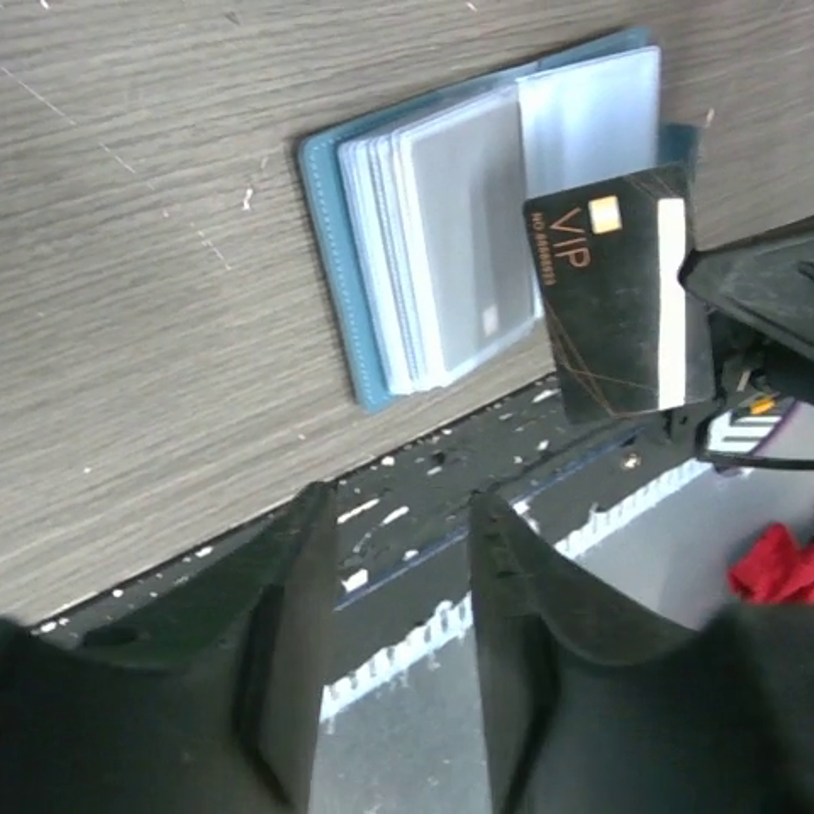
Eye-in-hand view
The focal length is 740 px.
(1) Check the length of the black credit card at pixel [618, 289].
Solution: 8 cm
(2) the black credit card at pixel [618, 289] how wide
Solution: 5 cm
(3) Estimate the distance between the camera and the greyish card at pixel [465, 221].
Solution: 25 cm
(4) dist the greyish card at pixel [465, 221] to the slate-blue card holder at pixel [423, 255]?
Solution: 2 cm
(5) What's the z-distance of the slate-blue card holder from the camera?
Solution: 25 cm
